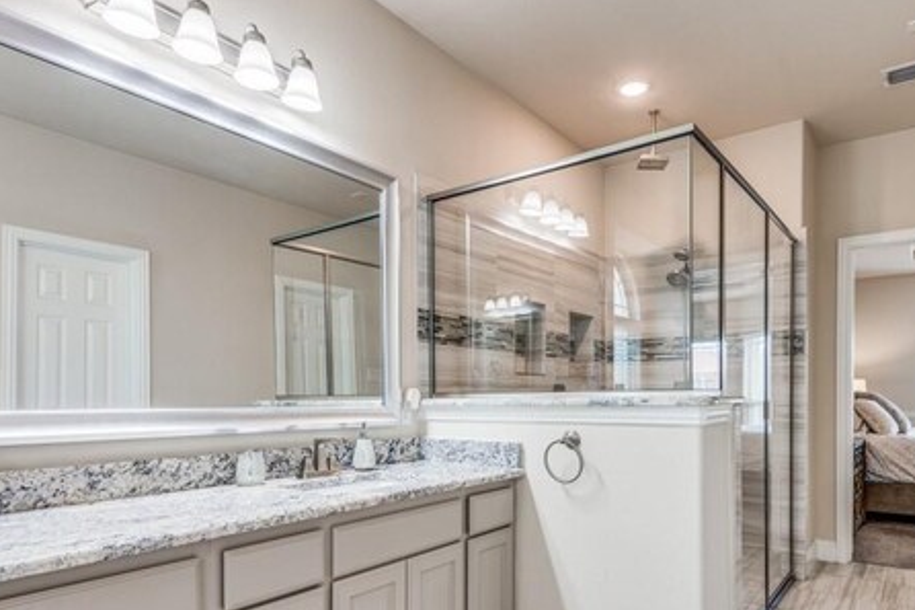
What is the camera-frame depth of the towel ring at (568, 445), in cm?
221.9
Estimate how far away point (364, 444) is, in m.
2.268
